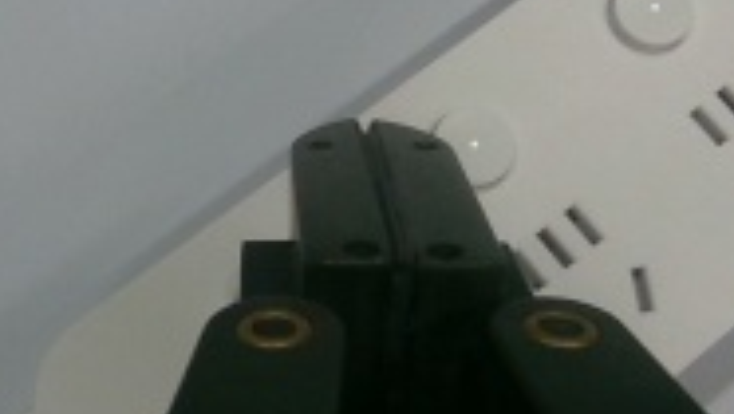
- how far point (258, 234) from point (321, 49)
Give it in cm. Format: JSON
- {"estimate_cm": 6.3}
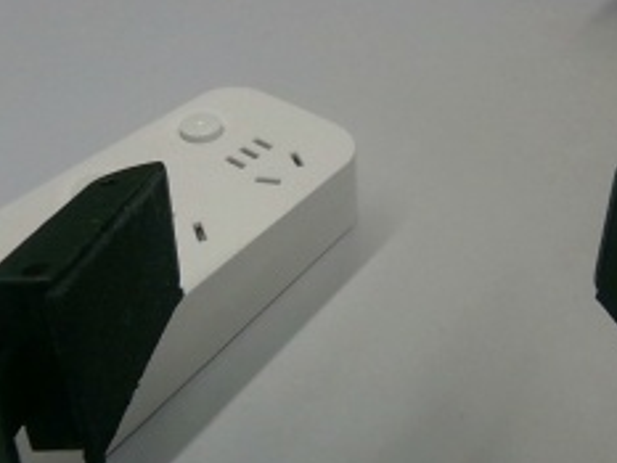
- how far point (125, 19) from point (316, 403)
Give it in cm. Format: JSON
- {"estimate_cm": 28.1}
